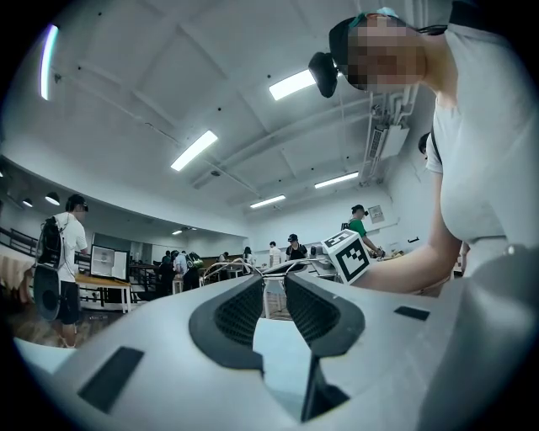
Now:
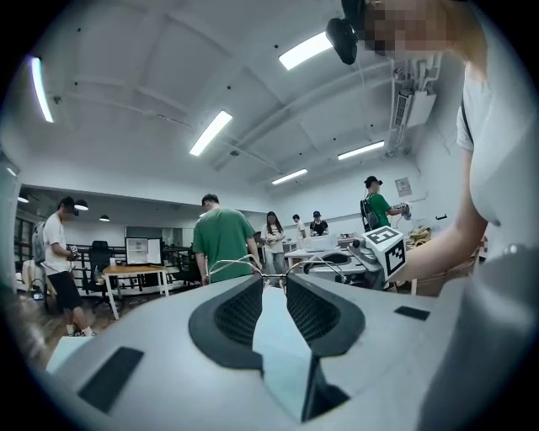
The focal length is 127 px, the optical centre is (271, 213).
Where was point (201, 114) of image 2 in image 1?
[189, 130]
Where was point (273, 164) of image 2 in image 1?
[253, 188]
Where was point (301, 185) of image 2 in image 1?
[278, 211]
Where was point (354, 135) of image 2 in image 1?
[330, 166]
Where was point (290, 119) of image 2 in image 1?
[272, 147]
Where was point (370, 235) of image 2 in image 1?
moved
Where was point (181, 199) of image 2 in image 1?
[155, 212]
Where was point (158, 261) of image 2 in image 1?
[123, 276]
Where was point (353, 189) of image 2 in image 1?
[327, 216]
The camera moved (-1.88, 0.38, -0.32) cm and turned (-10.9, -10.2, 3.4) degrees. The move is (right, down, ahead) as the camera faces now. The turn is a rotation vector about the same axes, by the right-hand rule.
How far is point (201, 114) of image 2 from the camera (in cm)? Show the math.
Same point in image 1: (189, 130)
Lens distortion: too large to triangulate
Estimated depth ~ 201.9 cm
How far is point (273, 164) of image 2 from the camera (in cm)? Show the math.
Same point in image 1: (253, 188)
Lens distortion: small
Without the rotation = (253, 188) rotated by (10.9, 10.2, -3.4) degrees = (273, 162)
Disparity in y = 162 - 164 = -2 px, too small to triangulate
Estimated depth ~ 408.3 cm
